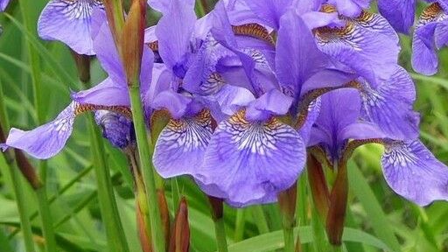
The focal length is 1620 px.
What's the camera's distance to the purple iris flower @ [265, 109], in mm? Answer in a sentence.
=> From where the picture was taken, the purple iris flower @ [265, 109] is about 652 mm away.
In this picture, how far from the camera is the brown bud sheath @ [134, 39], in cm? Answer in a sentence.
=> Relative to the camera, the brown bud sheath @ [134, 39] sits at a depth of 63.8 cm.
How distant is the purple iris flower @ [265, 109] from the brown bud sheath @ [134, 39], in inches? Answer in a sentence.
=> From the brown bud sheath @ [134, 39] to the purple iris flower @ [265, 109] it is 2.4 in.
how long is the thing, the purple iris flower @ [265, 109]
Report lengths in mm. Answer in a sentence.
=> Measured end to end, the purple iris flower @ [265, 109] is approximately 81 mm.
